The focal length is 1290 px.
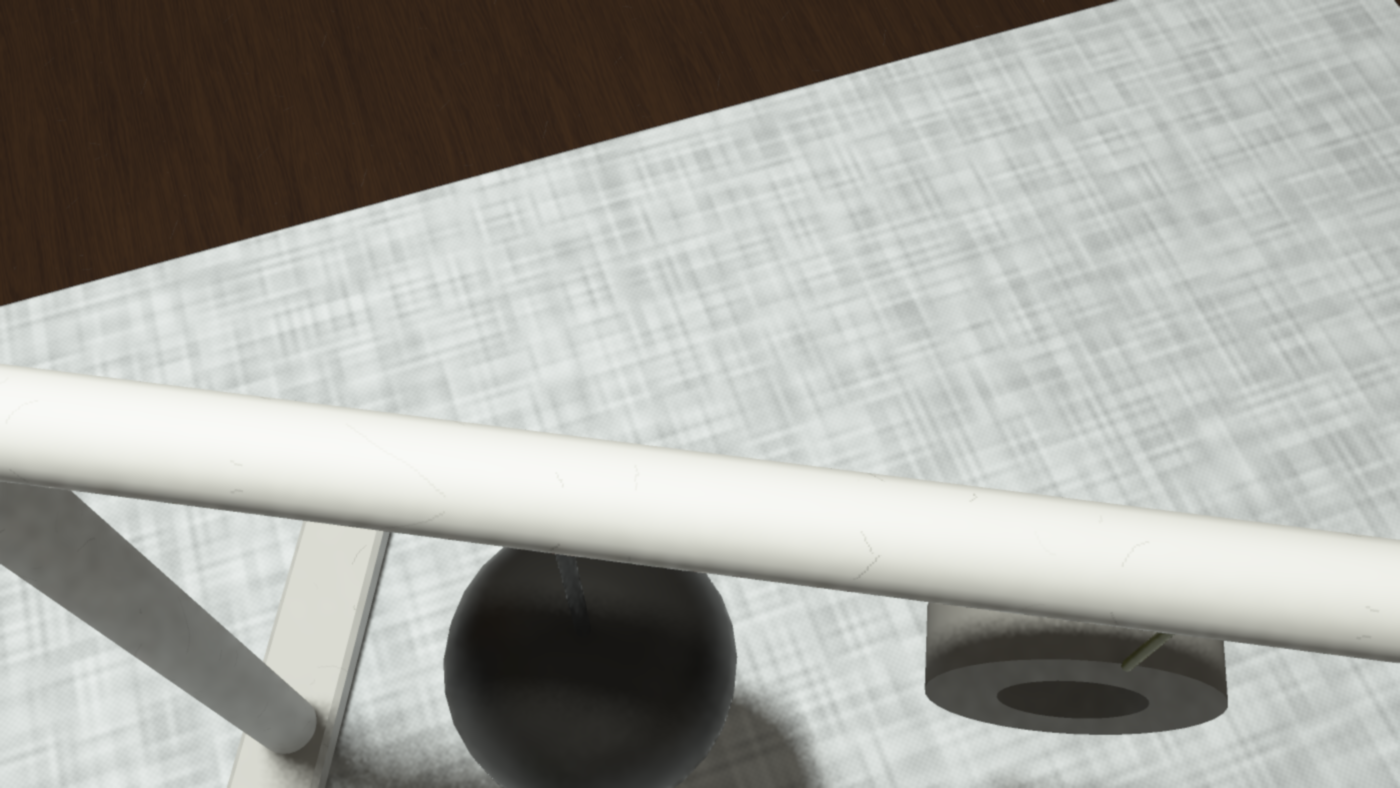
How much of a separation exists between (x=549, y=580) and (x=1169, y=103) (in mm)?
413

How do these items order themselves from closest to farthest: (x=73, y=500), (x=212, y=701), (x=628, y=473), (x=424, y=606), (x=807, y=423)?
(x=628, y=473)
(x=73, y=500)
(x=212, y=701)
(x=424, y=606)
(x=807, y=423)

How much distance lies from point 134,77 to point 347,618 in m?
1.351

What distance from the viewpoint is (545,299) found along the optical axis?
0.526 m

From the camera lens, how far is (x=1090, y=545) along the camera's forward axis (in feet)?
0.650

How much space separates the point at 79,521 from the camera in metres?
0.266

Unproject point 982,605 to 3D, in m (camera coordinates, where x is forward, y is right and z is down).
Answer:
(0.203, 0.044, 0.033)

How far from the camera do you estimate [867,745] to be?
1.471 feet

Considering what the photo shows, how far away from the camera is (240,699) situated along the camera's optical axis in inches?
14.67

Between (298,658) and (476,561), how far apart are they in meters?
0.070

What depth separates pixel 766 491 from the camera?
0.201 meters

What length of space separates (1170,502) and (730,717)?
187 mm

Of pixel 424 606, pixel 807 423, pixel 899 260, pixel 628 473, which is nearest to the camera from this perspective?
pixel 628 473

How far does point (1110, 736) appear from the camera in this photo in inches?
17.75

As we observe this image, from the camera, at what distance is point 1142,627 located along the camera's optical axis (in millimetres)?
202

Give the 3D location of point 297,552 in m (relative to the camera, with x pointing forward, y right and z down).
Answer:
(0.465, -0.145, 0.057)

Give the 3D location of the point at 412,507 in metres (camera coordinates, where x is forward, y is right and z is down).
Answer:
(0.204, -0.045, 0.018)

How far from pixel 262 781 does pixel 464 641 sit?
179mm

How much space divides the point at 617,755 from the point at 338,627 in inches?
7.92

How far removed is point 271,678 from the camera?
15.38 inches

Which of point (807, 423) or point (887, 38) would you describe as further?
point (887, 38)

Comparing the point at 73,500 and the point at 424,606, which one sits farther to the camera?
the point at 424,606

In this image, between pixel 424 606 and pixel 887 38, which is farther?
pixel 887 38
